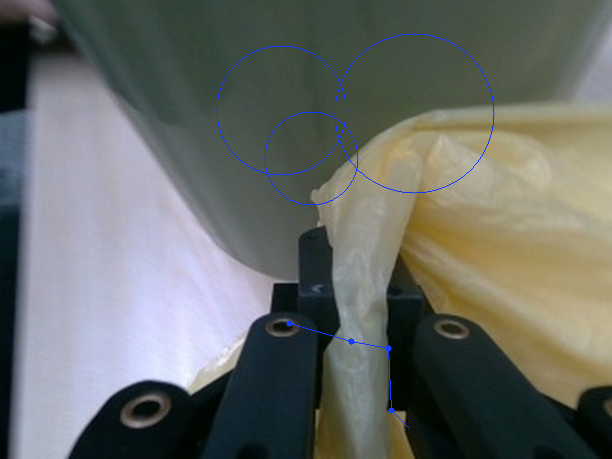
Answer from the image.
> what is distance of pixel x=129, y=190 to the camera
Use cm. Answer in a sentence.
The picture puts pixel x=129, y=190 at a depth of 21.7 centimetres.
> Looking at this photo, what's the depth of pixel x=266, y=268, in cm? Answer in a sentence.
From the lens, pixel x=266, y=268 is about 17.3 centimetres away.
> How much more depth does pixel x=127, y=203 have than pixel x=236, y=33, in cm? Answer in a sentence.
In this image, pixel x=127, y=203 is behind pixel x=236, y=33 by roughly 12.2 centimetres.
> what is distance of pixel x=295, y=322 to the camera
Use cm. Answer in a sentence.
Looking through the camera, pixel x=295, y=322 is about 7.2 centimetres away.
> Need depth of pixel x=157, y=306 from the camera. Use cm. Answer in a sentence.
From the lens, pixel x=157, y=306 is about 17.3 centimetres away.
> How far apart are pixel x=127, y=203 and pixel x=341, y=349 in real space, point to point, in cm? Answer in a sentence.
The Euclidean distance from pixel x=127, y=203 to pixel x=341, y=349 measures 17.0 centimetres.
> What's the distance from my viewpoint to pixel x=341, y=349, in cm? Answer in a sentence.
The distance between the lens and pixel x=341, y=349 is 7.7 centimetres.
